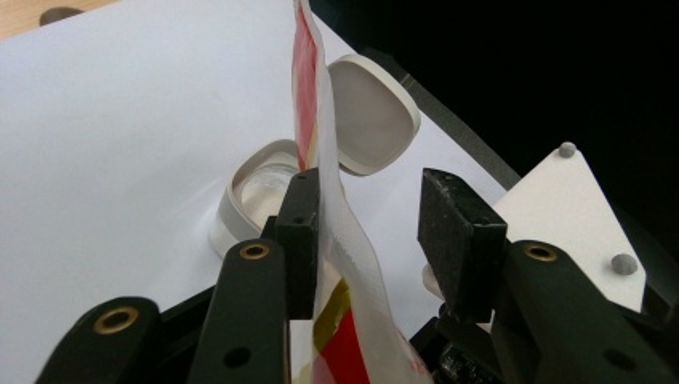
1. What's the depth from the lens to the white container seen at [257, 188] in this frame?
25.4 cm
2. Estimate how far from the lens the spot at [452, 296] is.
8.5 cm
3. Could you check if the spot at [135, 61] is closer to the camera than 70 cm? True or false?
true
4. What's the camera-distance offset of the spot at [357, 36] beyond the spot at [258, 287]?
124.8 cm
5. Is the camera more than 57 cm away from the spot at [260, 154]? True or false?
false
